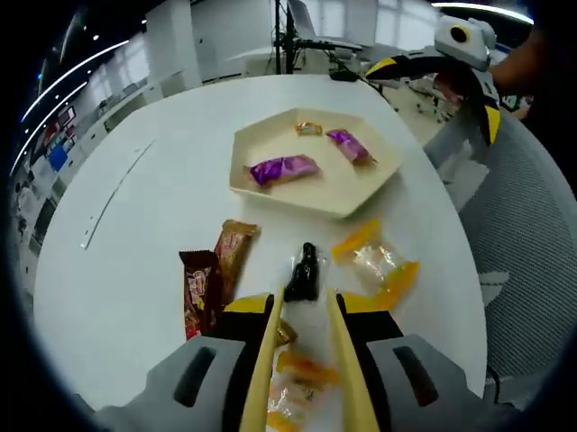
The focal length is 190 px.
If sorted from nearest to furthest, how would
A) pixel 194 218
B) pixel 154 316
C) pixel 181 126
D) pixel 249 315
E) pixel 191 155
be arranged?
pixel 249 315
pixel 154 316
pixel 194 218
pixel 191 155
pixel 181 126

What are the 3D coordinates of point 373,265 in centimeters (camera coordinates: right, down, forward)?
(5.8, 4.3, 14.4)

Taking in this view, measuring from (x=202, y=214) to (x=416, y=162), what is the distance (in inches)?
12.09

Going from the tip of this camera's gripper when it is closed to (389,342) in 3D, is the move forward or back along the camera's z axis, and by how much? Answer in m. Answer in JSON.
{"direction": "back", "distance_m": 0.068}

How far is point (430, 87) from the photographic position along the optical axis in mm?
2001

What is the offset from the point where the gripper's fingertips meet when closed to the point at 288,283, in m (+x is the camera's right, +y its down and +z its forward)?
(-0.009, 0.007, 0.024)

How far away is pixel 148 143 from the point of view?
32.6cm

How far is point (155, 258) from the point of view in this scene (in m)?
0.161

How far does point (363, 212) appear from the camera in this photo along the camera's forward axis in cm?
19.5

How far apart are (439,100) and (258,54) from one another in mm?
2663

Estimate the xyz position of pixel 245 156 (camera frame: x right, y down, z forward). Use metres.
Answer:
(-0.077, -0.077, 0.240)

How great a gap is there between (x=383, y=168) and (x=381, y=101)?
32.2 cm

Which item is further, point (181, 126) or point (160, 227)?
point (181, 126)

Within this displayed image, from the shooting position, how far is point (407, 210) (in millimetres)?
196

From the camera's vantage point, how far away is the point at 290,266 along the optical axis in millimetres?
161

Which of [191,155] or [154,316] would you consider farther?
[191,155]

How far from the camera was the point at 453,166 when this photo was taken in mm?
244

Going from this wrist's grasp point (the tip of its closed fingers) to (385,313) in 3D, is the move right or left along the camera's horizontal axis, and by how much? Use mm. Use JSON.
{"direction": "right", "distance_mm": 43}

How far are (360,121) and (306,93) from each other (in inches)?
9.61

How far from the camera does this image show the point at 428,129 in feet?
6.114

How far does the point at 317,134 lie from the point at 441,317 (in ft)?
0.947

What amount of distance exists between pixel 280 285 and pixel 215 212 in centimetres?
11.0

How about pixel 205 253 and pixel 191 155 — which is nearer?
pixel 205 253

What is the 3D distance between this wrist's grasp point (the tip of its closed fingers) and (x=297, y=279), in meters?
0.022

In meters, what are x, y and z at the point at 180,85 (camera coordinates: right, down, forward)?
(-2.410, -2.544, 2.533)

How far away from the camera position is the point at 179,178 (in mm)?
236

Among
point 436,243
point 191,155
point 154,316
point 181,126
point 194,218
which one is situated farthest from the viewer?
point 181,126
